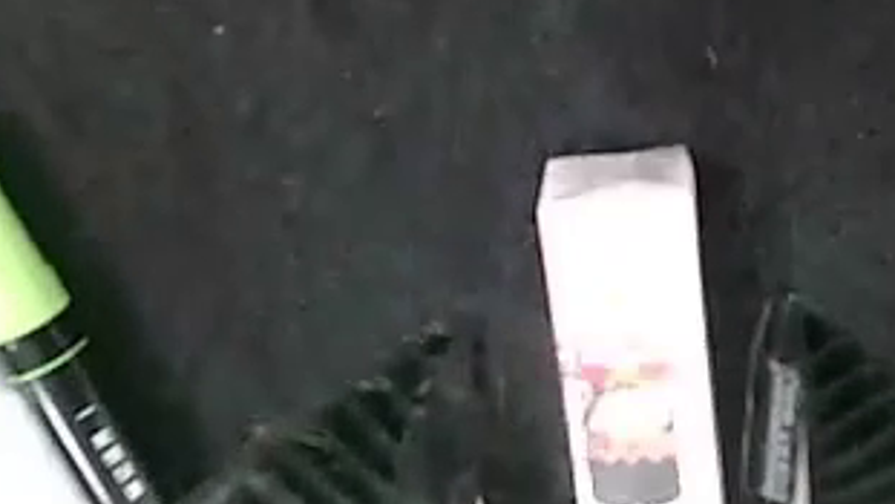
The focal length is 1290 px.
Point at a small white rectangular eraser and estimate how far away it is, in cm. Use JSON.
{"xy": [620, 223], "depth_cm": 13.3}
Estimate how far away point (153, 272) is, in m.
0.153
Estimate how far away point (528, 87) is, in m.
0.144
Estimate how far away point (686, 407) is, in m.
0.140
